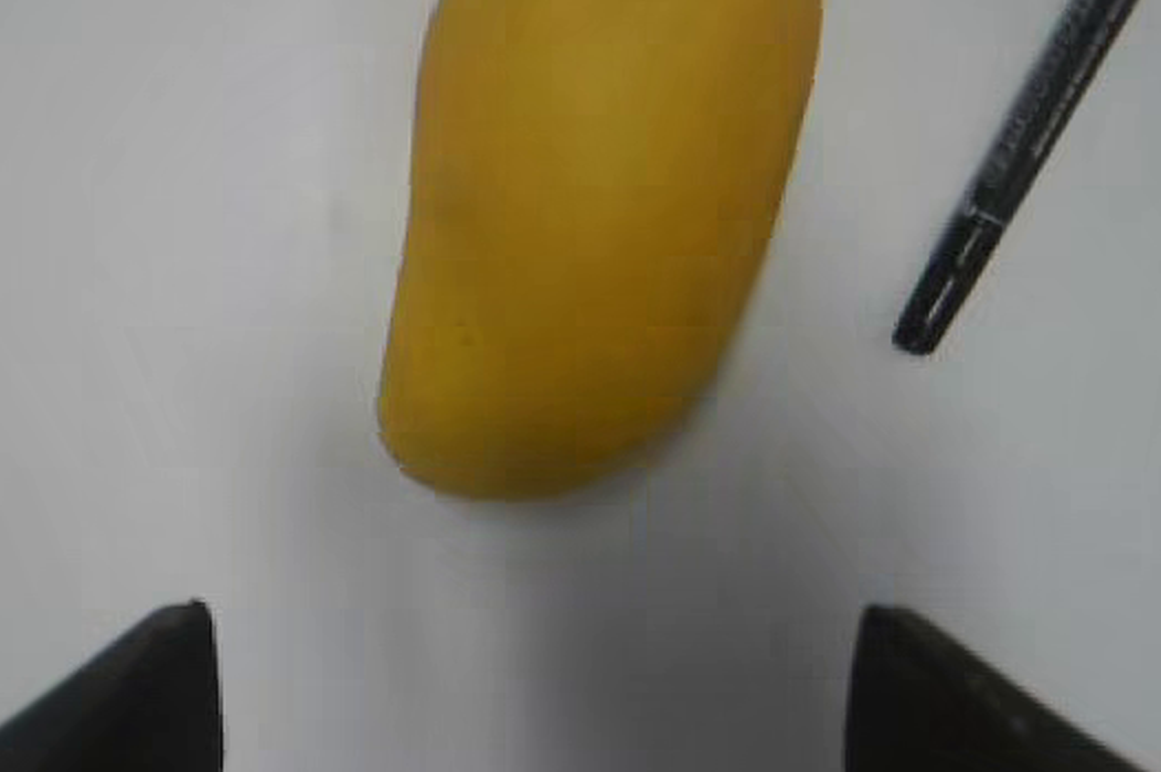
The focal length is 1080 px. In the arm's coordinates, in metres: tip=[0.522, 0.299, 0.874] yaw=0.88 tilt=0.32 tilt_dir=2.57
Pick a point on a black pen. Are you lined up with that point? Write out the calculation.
Black pen: at (1034, 115)
Spot straight below the gripper: (538, 526)
Offset right in the picture ≈ 0.091 m
Offset up in the picture ≈ 0.079 m
Picture right, in the arm's axes = (cos(yaw), sin(yaw)) = (cos(0.88), sin(0.88)) = (0.637, 0.771)
Picture up, in the arm's axes = (-sin(yaw), cos(yaw)) = (-0.771, 0.637)
Move = offset right · picture right + offset up · picture up = 0.091 · (0.637, 0.771) + 0.079 · (-0.771, 0.637) = (-0.003, 0.120) m
Goal = tip + move = (0.522, 0.299) + (-0.003, 0.120) = (0.519, 0.419) m
Distance to move = √((-0.003)² + 0.120²) = 0.120 m
Lined up (within 0.02 m)? 0.120 ≥ 0.02, so no
